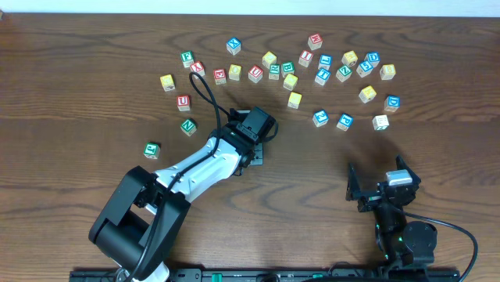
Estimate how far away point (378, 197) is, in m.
0.692
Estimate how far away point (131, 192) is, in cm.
45.6
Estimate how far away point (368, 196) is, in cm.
69.6
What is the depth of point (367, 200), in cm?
69.3
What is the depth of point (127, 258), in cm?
45.1
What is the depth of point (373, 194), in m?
0.696
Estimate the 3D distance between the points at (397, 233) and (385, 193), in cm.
9.4
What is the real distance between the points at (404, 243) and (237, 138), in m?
0.336
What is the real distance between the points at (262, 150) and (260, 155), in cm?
1.3
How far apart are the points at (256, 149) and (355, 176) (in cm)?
22.5
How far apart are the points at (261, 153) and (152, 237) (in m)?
0.411
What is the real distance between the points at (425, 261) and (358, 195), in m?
0.168
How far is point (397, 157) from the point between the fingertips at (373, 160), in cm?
4.9
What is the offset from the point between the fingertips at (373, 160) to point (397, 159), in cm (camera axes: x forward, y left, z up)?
-1.0, -4.8, 0.2
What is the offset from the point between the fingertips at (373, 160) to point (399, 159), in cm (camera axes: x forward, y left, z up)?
-1.8, -4.9, 0.3
